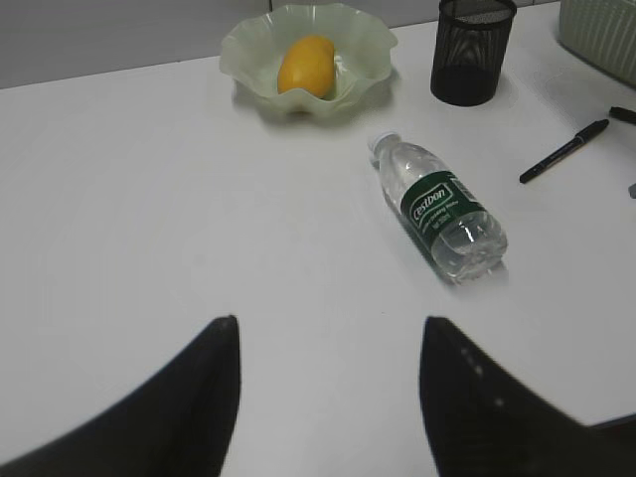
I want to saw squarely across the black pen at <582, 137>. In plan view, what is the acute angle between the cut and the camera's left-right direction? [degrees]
Roughly 57°
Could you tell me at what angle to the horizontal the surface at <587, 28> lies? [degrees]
Roughly 82°
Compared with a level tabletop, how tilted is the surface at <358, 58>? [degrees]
Roughly 63°
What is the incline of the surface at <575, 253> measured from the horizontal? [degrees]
Roughly 0°
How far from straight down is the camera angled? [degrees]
Roughly 40°
